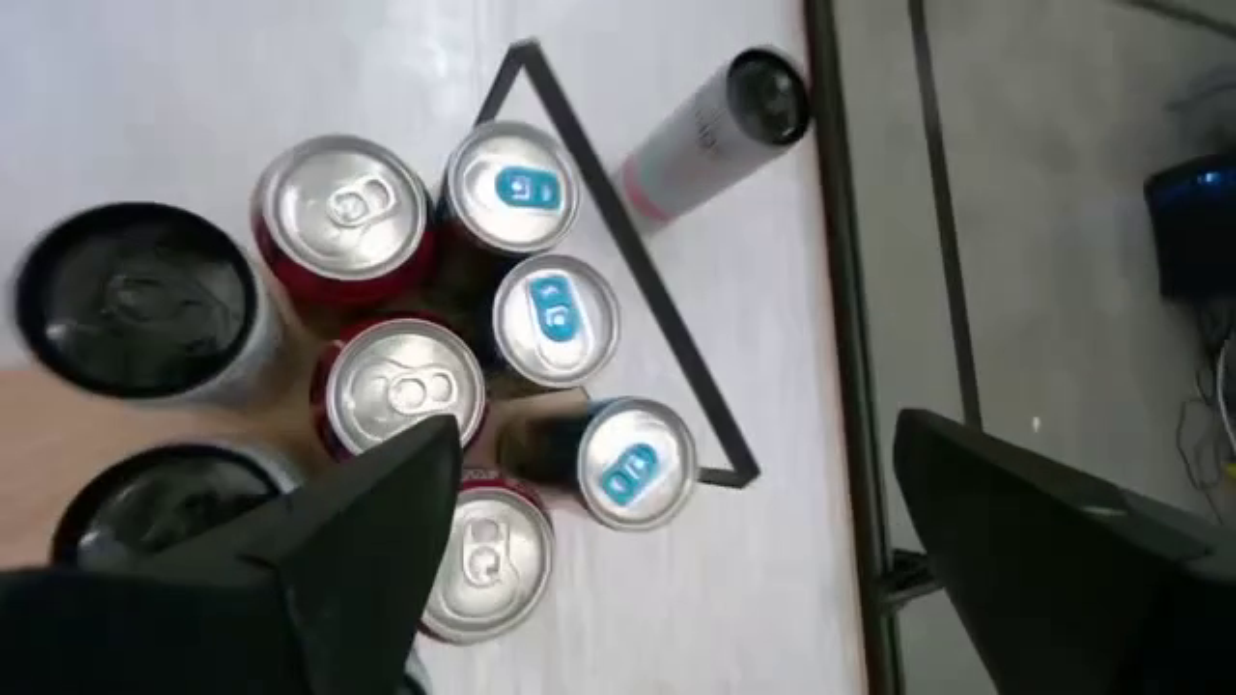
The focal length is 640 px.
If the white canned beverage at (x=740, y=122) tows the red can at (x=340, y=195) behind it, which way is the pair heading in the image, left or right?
right

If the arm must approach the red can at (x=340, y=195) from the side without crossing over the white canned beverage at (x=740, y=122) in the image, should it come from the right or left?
left

